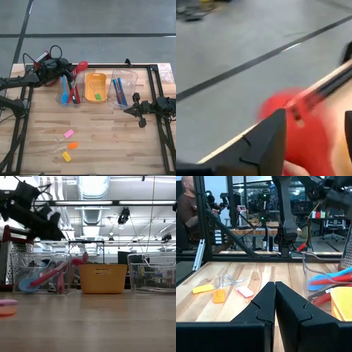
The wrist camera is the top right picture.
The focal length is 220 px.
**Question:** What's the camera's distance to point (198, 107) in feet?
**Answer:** 4.9 feet or so.

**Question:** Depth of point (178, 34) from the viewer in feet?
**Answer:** It's 7.2 feet away.

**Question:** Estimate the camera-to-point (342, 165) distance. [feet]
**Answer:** The depth is 0.9 feet.

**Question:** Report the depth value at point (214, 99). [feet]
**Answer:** Depth: 5.1 feet.

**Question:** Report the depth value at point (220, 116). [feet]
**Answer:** The depth is 4.7 feet.

